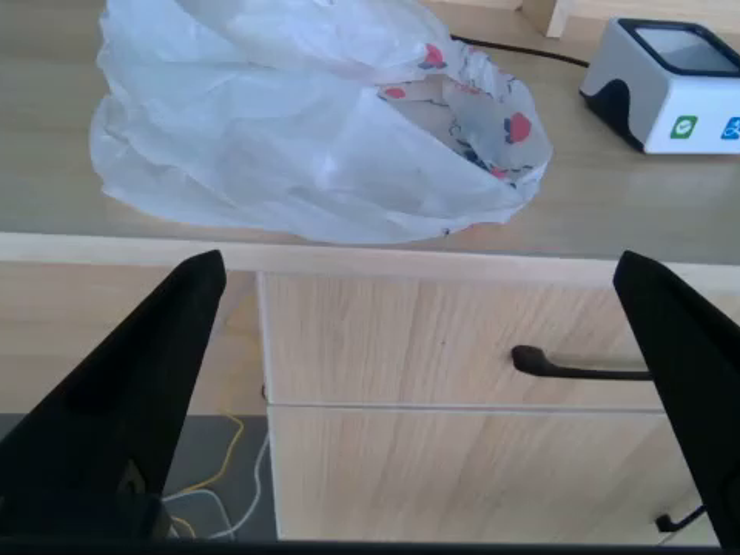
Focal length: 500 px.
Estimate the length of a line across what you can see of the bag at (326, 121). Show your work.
Real size ≈ 29.0 cm
Endpoints: (93, 121), (538, 121)
Apparent size = 538 - 93 = 445 px
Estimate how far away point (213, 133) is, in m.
0.220
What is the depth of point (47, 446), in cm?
7.1
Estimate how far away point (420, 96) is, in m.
0.387
